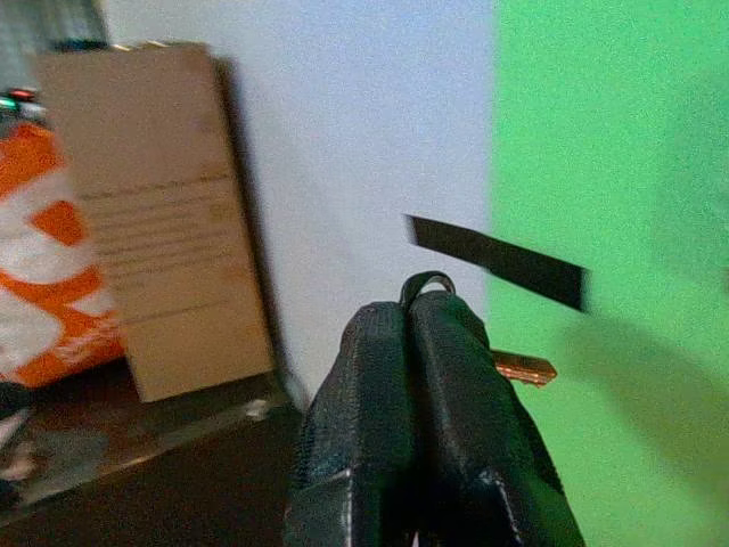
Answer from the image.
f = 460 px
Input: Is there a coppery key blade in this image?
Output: yes
